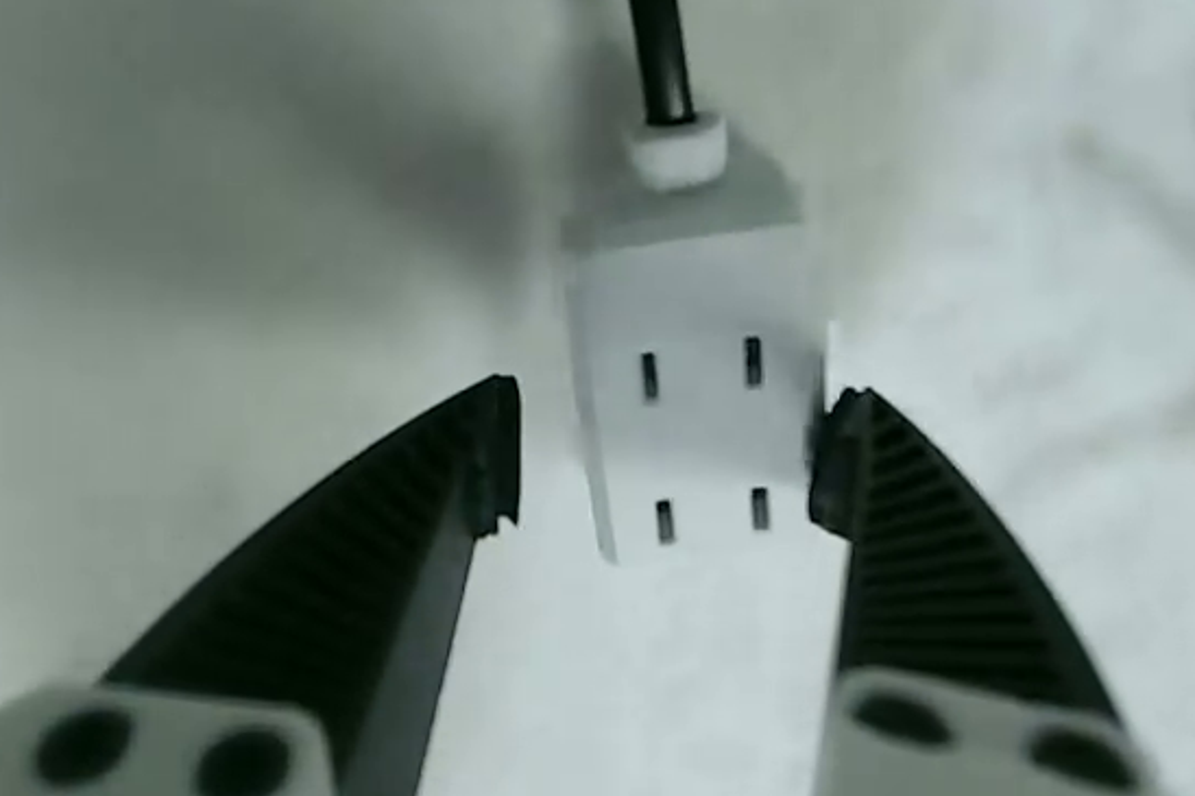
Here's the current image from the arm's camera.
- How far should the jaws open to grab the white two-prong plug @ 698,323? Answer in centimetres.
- Close to 3.0 centimetres.
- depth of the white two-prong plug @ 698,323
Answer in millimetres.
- Roughly 116 millimetres from the viewpoint.
